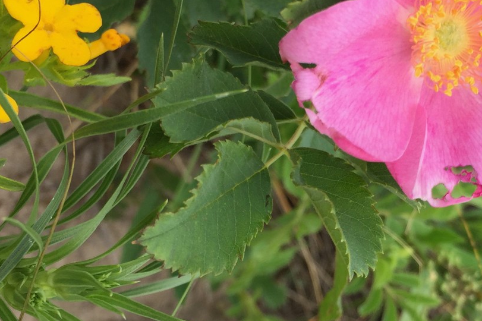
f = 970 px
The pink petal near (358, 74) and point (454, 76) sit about 2 centimetres from each other.
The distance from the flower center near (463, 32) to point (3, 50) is 8 centimetres.
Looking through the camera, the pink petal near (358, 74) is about 15 centimetres away.
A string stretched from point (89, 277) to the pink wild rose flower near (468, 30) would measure 8 centimetres.
